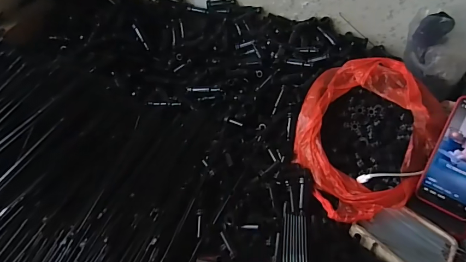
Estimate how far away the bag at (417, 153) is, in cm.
57.9
